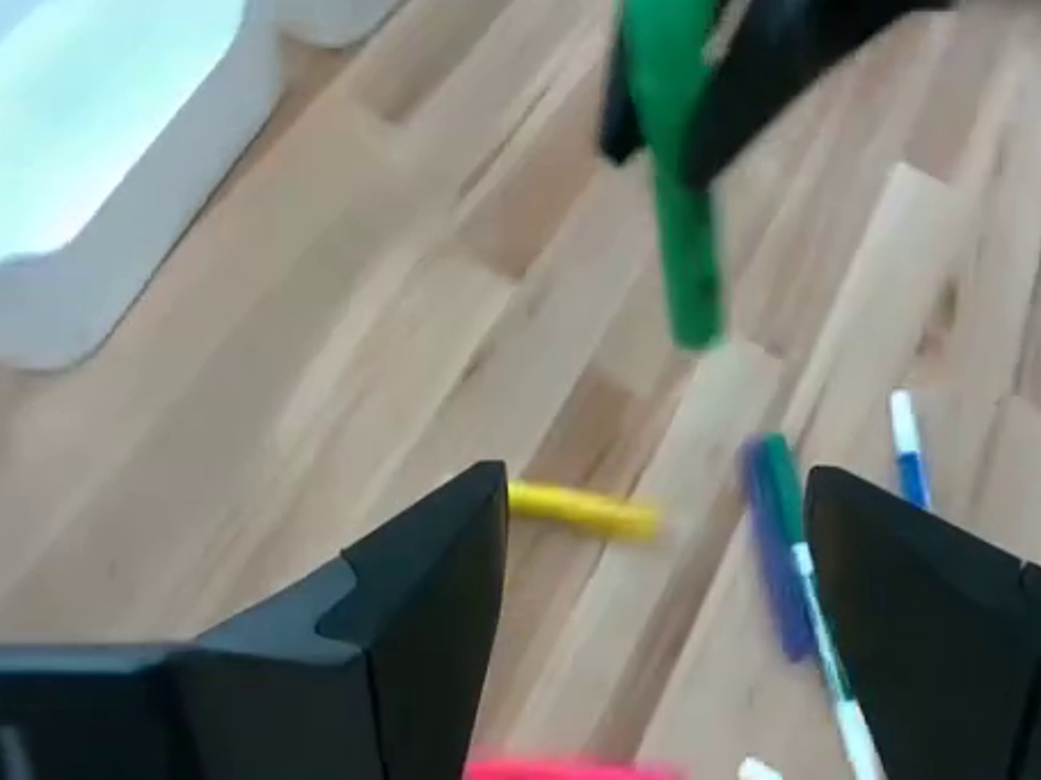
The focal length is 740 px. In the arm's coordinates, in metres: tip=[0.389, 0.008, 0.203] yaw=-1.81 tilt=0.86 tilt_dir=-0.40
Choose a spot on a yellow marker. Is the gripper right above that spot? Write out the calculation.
Yellow marker: at (596, 513)
Where the gripper would land: (540, 667)
Gap right in the picture ≈ 0.019 m
Gap up in the picture ≈ 0.057 m
Picture right, in the arm's axes = (cos(yaw), sin(yaw)) = (cos(-1.81), sin(-1.81)) = (-0.237, -0.972)
Picture up, in the arm's axes = (-sin(yaw), cos(yaw)) = (0.972, -0.237)
Move = gap right · picture right + gap up · picture up = 0.019 · (-0.237, -0.972) + 0.057 · (0.972, -0.237) = (0.051, -0.032) m
New position = tip + move = (0.389, 0.008) + (0.051, -0.032) = (0.440, -0.024) m
Length of the move = √(0.051² + (-0.032)²) = 0.060 m
Lined up (within 0.02 m)? 0.060 ≥ 0.02, so no
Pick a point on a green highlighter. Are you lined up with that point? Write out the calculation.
Green highlighter: at (653, 26)
Where the gripper would land: (540, 667)
Gap right in the picture ≈ -0.002 m
Gap up in the picture ≈ 0.095 m
Picture right, in the arm's axes = (cos(yaw), sin(yaw)) = (cos(-1.81), sin(-1.81)) = (-0.237, -0.972)
Picture up, in the arm's axes = (-sin(yaw), cos(yaw)) = (0.972, -0.237)
Move = gap right · picture right + gap up · picture up = -0.002 · (-0.237, -0.972) + 0.095 · (0.972, -0.237) = (0.093, -0.021) m
New position = tip + move = (0.389, 0.008) + (0.093, -0.021) = (0.482, -0.013) m
Length of the move = √(0.093² + (-0.021)²) = 0.095 m
Lined up (within 0.02 m)? 0.095 ≥ 0.02, so no
